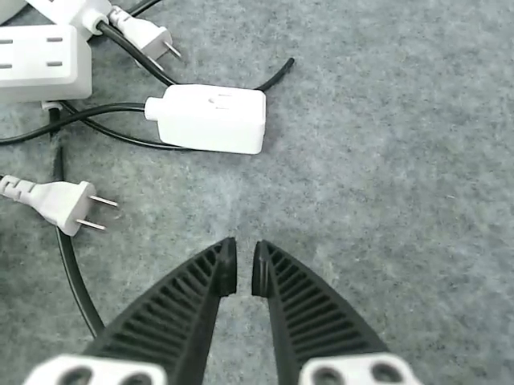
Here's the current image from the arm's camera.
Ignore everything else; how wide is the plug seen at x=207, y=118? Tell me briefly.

The width across the plug seen at x=207, y=118 works out to 1.2 inches.

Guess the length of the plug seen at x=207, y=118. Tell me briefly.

A ruler laid along the plug seen at x=207, y=118 would read about 2.3 inches.

